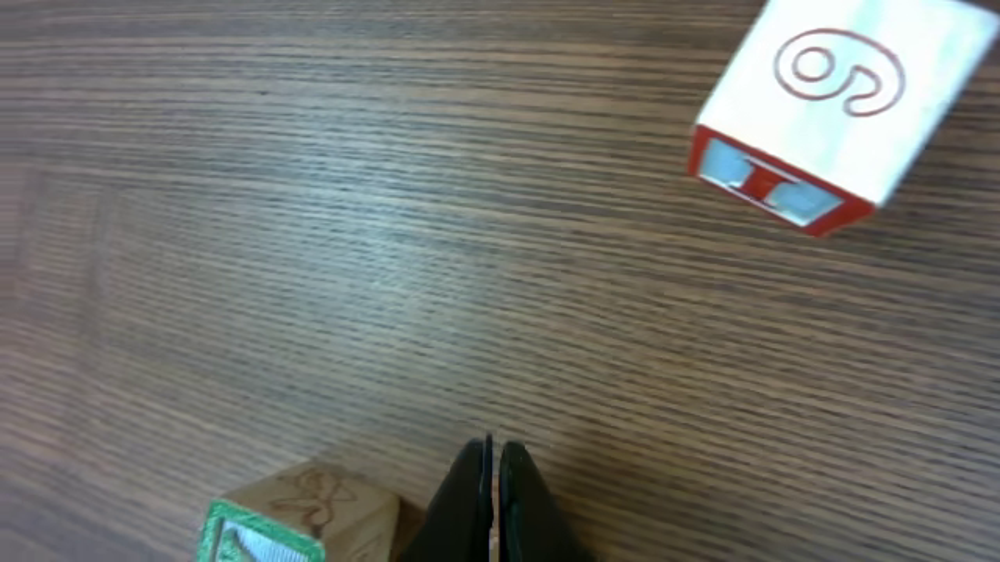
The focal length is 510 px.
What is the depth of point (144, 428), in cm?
14.9
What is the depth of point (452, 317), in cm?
12.3
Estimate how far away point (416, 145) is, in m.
0.129
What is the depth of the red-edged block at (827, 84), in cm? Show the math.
Physical size ≈ 3.0 cm
Endpoints: (747, 34), (924, 145)
Apparent size = √((924 − 747)² + (145 − 34)²) = 209 px
Distance = focal length × physical size ÷ apparent size = 510 × 3.0 ÷ 209 = 7.3 cm
